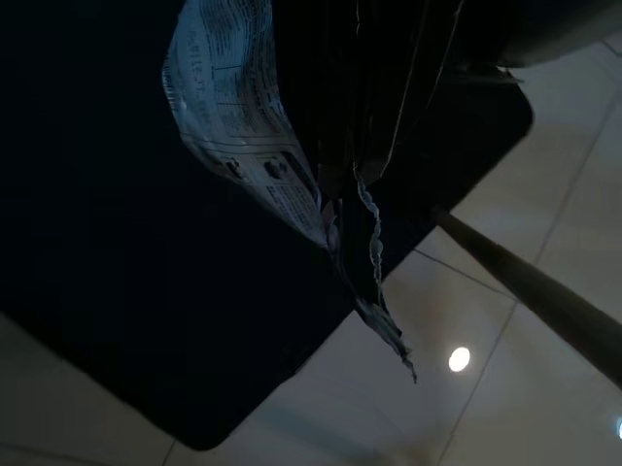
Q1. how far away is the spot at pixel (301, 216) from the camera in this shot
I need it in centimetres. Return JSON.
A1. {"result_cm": 14.8}

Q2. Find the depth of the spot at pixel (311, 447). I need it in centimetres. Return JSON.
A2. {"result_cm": 85.3}

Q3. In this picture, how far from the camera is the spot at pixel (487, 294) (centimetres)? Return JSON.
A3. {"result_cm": 88.0}

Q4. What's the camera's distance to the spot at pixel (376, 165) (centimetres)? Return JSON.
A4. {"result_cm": 8.2}

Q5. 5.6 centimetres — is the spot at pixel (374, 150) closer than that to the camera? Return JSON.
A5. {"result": false}

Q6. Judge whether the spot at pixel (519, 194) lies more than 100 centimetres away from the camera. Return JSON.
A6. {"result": false}

